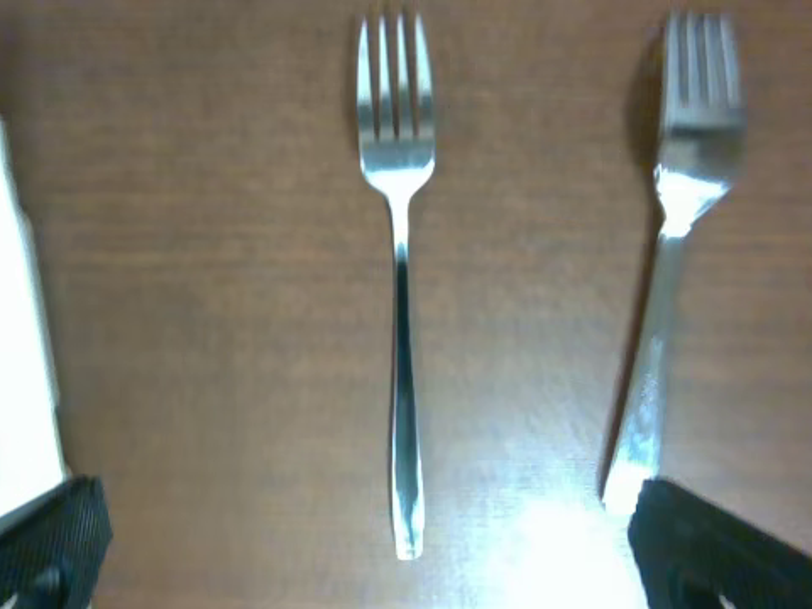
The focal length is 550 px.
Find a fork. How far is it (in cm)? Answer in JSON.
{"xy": [396, 142], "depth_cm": 19.2}
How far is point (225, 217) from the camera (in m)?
0.21
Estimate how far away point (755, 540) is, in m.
0.07
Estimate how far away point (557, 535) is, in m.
0.23
